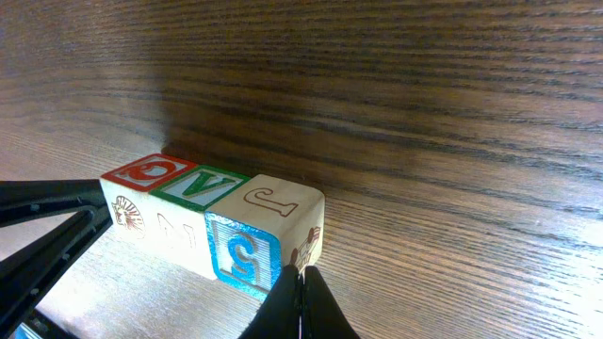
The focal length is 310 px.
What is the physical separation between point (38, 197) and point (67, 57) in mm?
87

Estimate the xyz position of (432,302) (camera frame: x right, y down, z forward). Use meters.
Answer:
(0.047, 0.047, 0.106)

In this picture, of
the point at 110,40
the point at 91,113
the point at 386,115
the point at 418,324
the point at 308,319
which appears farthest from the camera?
the point at 91,113

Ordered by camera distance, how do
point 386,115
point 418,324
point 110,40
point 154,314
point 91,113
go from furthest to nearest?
point 154,314
point 91,113
point 110,40
point 418,324
point 386,115

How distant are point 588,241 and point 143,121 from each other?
0.171 metres

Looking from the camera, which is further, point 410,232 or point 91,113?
point 91,113

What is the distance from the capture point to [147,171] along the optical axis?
5.11 inches

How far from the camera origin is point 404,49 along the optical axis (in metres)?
0.081

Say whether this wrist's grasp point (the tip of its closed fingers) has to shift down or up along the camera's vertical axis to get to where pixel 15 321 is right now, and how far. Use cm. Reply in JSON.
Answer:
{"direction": "down", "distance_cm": 2.3}

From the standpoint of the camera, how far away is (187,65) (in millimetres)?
121

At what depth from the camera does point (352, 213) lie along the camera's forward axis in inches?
4.26

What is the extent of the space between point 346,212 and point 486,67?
6.1cm

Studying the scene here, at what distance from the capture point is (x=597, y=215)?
0.073 m

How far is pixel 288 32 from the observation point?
0.095m

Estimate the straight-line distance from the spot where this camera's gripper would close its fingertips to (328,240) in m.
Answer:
0.028

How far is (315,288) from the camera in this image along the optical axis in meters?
0.075

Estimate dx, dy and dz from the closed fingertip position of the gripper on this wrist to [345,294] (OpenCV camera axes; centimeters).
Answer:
(1.9, 1.7, 3.1)

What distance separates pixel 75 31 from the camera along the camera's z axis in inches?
5.87

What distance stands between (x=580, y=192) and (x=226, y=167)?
11.5cm

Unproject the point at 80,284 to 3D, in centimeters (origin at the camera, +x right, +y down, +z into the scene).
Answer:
(-21.7, 11.6, 30.1)

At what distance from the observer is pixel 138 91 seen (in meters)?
0.142

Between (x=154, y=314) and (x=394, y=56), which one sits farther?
(x=154, y=314)

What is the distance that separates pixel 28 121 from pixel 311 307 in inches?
9.99

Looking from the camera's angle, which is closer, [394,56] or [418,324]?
[394,56]

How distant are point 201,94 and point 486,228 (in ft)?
0.363

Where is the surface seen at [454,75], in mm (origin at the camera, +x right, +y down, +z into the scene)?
(40, -24, 77)

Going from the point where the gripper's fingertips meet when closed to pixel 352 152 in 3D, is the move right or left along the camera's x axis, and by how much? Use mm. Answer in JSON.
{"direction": "right", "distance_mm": 18}
